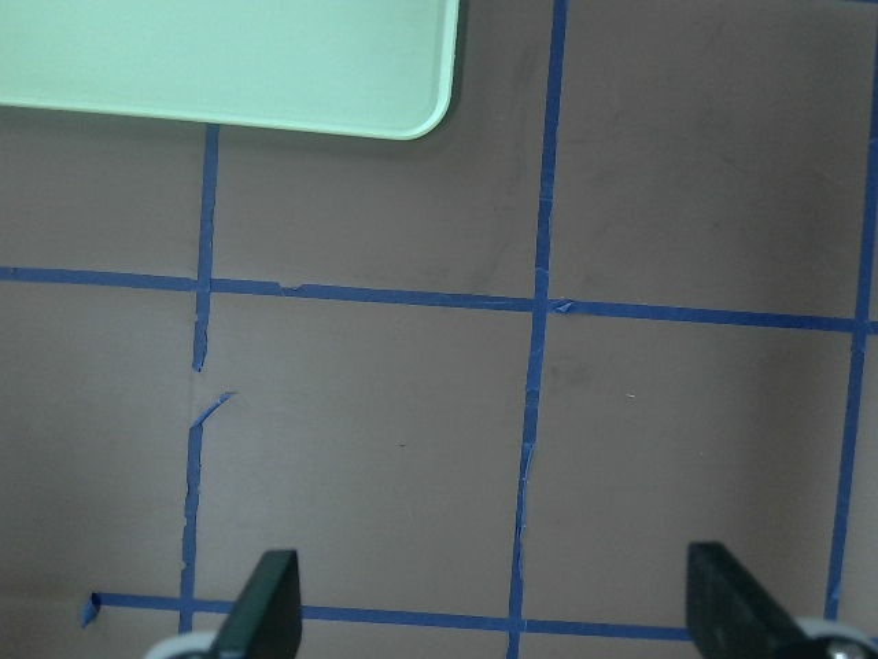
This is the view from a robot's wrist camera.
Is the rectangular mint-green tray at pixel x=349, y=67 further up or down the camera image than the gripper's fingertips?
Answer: up
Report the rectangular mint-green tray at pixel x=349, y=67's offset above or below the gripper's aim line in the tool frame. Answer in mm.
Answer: 213 mm up
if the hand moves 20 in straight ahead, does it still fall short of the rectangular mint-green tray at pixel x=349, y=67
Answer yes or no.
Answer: no
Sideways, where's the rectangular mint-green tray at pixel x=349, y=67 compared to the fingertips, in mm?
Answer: 81 mm to the left
